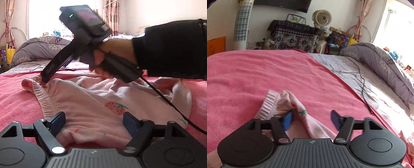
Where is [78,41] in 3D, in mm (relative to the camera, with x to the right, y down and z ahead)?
(-38, -68, 182)

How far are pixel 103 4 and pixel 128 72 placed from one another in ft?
9.115

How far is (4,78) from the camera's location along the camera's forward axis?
0.380 m

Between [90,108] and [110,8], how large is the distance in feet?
8.644

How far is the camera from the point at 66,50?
197 mm

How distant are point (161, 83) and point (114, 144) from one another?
0.175 meters

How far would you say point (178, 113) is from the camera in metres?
0.151

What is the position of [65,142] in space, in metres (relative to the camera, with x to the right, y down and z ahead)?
(-0.039, 0.061, 0.112)

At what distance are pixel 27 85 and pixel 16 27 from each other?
256.2 centimetres

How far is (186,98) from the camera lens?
184mm

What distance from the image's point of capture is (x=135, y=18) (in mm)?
2266

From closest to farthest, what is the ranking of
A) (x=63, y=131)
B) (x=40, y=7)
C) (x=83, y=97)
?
(x=63, y=131) → (x=83, y=97) → (x=40, y=7)

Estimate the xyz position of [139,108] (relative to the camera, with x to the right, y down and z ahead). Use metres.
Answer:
(0.048, 0.032, 0.157)

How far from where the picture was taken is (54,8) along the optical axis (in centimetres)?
260.5

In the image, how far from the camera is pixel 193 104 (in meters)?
0.191

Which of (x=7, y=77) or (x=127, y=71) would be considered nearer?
(x=127, y=71)

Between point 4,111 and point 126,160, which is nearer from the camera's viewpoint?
point 126,160

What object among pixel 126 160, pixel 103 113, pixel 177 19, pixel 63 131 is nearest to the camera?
pixel 126 160

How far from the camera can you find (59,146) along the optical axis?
0.202 feet

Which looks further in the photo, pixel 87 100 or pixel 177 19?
pixel 177 19

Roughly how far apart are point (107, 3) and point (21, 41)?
198.3cm

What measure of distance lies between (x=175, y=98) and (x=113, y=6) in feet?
8.607

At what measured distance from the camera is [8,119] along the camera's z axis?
132 millimetres
